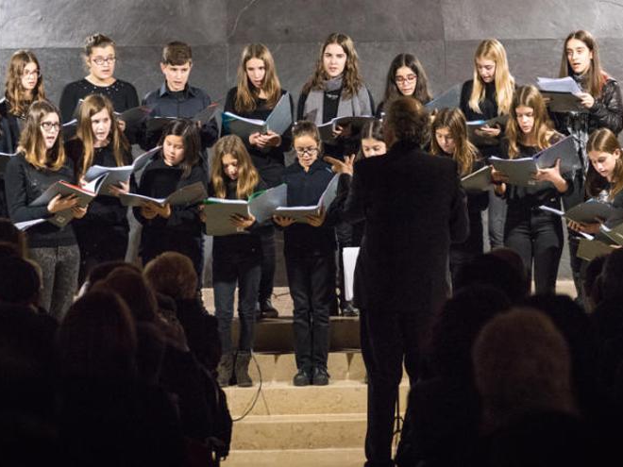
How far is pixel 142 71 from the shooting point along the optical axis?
19573 mm

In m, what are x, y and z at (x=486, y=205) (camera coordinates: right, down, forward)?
(1.03, -0.17, 14.64)

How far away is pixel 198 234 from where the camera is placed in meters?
14.7

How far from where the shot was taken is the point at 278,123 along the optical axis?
48.8 feet

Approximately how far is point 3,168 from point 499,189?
9.66ft

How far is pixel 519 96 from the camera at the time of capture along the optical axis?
15.0m

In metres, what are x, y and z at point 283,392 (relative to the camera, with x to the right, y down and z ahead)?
(-0.15, 0.89, 13.80)

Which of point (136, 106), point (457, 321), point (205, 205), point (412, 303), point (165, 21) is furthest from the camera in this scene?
point (165, 21)

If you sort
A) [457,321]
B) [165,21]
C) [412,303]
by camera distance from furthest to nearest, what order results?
[165,21] → [412,303] → [457,321]

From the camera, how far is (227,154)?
1450 centimetres

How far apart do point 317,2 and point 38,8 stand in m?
2.22

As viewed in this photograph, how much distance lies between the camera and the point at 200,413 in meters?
8.72

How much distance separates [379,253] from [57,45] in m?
9.45

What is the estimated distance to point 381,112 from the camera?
51.3ft

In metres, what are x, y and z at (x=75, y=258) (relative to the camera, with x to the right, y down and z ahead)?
(-1.35, 0.15, 14.16)

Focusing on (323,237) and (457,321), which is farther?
(323,237)

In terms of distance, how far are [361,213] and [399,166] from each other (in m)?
0.36

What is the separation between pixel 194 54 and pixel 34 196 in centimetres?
566

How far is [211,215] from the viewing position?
13.8 meters

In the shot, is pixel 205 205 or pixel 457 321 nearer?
pixel 457 321

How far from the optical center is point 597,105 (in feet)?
51.1

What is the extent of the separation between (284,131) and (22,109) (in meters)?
1.77

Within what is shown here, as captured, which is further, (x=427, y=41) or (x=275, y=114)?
(x=427, y=41)
